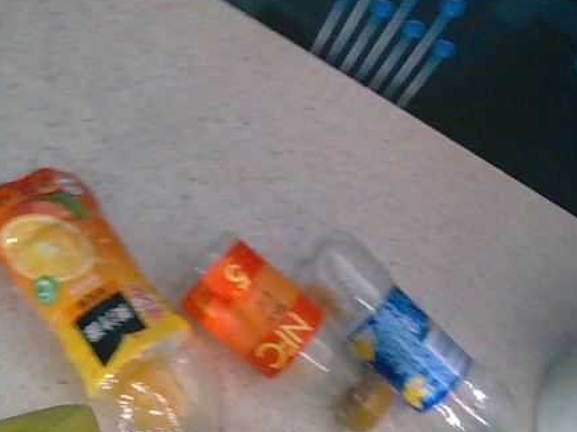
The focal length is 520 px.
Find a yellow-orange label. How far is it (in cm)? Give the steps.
Position in the image: (68, 287)
Edges: (11, 182), (136, 356)
Apparent size = √((136 - 11)² + (356 - 182)²) = 214 px
True size ≈ 11.9 cm
Distance from the camera = focal length × true size / apparent size = 520 × 11.9 / 214 = 28.9 cm
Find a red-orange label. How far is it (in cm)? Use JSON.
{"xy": [253, 313], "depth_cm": 31.3}
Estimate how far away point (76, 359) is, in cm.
26.9
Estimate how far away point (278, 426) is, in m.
0.34
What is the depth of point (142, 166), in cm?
39.2
